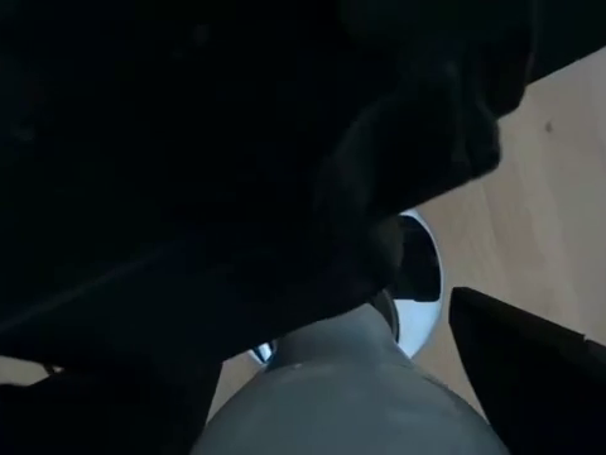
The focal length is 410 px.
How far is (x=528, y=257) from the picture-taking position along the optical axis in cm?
25.4

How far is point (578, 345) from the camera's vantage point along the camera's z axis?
72 mm

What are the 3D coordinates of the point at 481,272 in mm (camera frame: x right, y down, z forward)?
(110, 28, 253)

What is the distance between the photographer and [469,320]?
0.314 feet

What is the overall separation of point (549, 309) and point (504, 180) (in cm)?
8.6

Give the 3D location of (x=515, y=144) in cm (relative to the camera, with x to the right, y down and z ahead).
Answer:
(13.1, -5.1, 25.2)

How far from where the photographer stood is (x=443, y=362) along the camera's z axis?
251 mm

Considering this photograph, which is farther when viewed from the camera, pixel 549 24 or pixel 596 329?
pixel 596 329

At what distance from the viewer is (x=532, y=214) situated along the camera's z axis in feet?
0.833

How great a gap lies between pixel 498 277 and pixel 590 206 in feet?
0.242

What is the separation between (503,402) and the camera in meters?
0.084

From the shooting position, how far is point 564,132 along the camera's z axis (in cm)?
25.4

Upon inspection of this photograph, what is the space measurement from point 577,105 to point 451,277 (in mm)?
133

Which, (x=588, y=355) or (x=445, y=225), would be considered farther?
(x=445, y=225)

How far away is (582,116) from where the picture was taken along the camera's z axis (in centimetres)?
25.5
